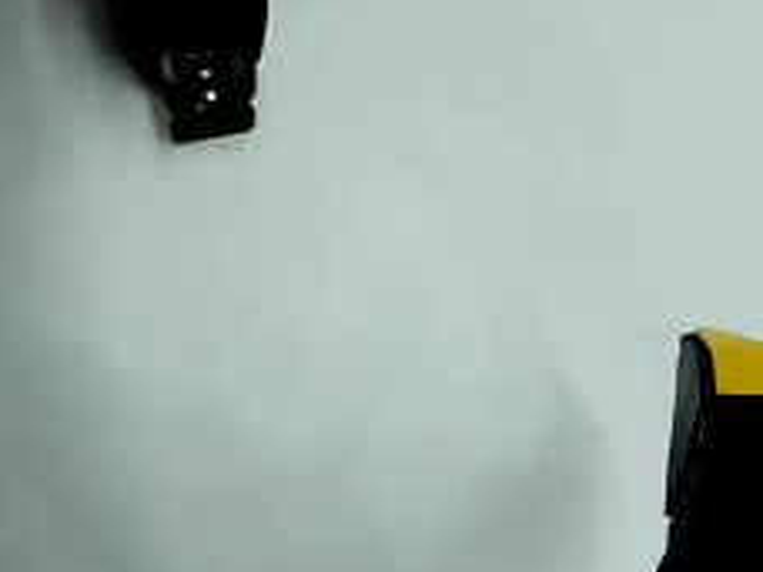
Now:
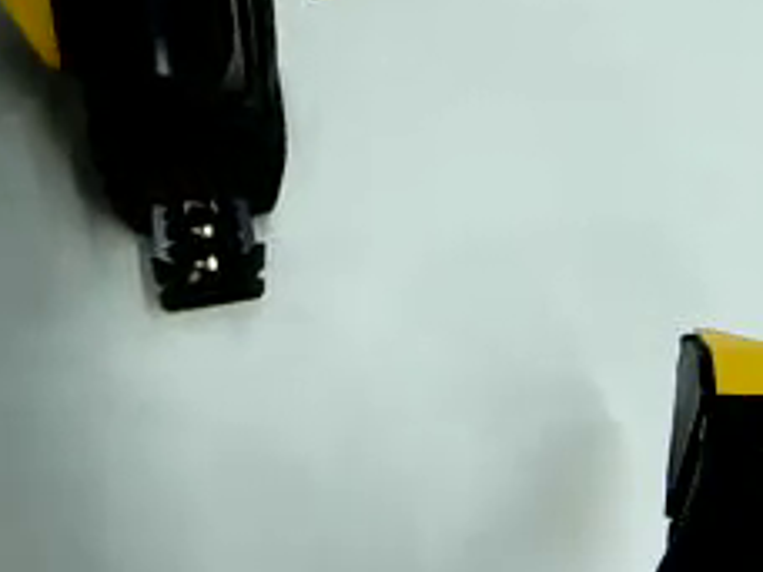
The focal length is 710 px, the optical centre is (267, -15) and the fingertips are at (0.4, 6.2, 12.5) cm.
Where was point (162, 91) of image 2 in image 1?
out of view
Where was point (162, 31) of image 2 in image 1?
out of view
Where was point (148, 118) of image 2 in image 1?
out of view
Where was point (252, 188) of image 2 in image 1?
[244, 40]
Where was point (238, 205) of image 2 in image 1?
[232, 55]
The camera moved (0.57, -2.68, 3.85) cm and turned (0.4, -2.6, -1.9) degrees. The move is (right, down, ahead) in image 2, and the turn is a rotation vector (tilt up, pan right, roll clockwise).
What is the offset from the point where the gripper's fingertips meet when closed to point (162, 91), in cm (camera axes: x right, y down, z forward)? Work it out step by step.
In image 1: out of view, so can't triangulate
Depth ≈ 14.2 cm
Right of the camera = (x - centre x) × depth / focal length = (162 - 267) × 14.2 / 710 = -2.1 cm
Down from the camera = (y - centre y) × depth / focal length = (91 - (-15)) × 14.2 / 710 = 2.1 cm
From the fingertips = (right, down, depth) - fingertips = (-2.1, 2.1, 14.2) - (0.4, 6.2, 12.5) = (-2.5, -4.1, 1.7) cm
Between the fingers? no
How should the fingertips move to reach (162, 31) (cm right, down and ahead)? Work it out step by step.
In image 1: out of view, so can't triangulate
Depth ≈ 14.0 cm
Right of the camera = (x - centre x) × depth / focal length = (162 - 267) × 14.0 / 710 = -2.1 cm
Down from the camera = (y - centre y) × depth / focal length = (31 - (-15)) × 14.0 / 710 = 0.9 cm
From the fingertips = (right, down, depth) - fingertips = (-2.1, 0.9, 14.0) - (0.4, 6.2, 12.5) = (-2.5, -5.3, 1.5) cm
Between the fingers? no
